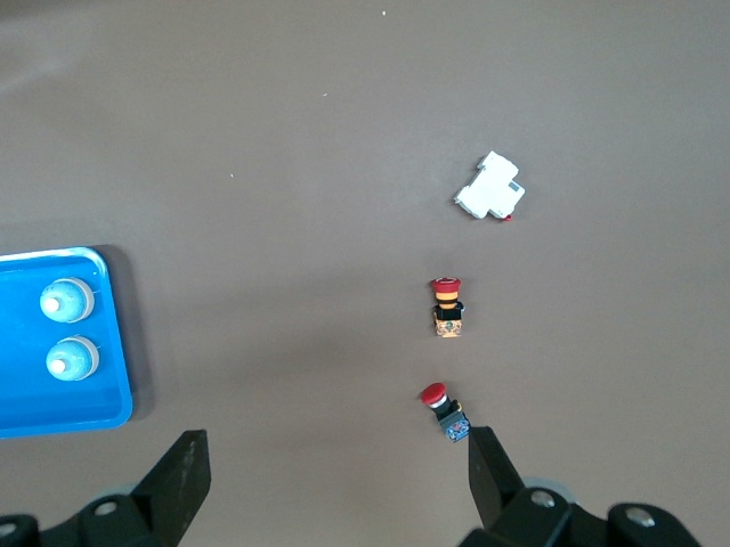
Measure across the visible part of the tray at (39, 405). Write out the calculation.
Real size ≈ 26.3 cm
Edge pixels: (50, 250), (67, 431)
Apparent size = sqrt((67 - 50)^2 + (431 - 250)^2) = 182 px
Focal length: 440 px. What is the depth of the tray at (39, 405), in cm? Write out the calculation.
Depth = focal length * real size / apparent size = 440 * 26.3 / 182 = 63.6 cm
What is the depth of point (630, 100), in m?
0.571
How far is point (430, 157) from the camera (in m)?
0.592
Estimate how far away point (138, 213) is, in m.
0.619
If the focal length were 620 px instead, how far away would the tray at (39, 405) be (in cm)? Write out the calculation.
Depth = focal length * real size / apparent size = 620 * 26.3 / 182 = 89.6 cm
